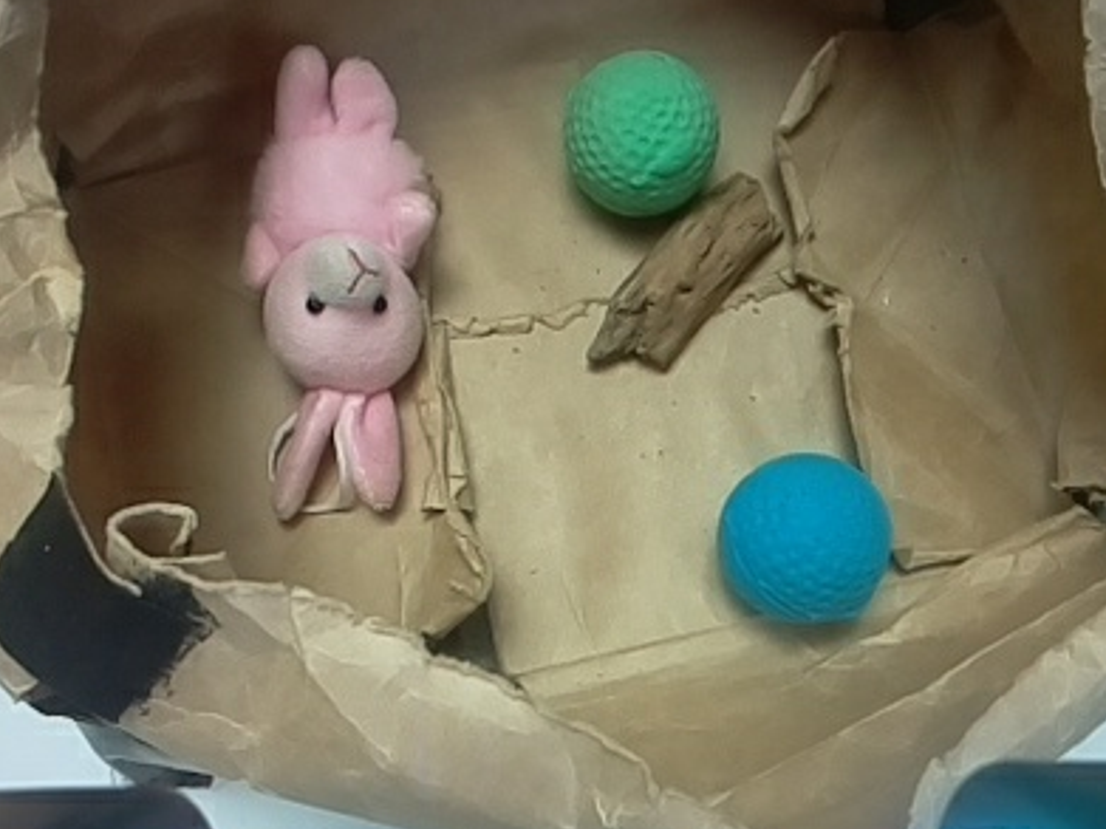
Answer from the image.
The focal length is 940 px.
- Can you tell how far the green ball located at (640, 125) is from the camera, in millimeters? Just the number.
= 222
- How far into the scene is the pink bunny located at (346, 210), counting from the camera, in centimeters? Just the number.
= 21.8
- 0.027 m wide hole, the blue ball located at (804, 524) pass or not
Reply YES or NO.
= NO
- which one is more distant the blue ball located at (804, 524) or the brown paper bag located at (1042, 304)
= brown paper bag
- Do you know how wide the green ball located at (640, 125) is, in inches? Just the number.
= 1.5
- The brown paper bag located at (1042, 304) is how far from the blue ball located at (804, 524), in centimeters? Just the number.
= 10.3
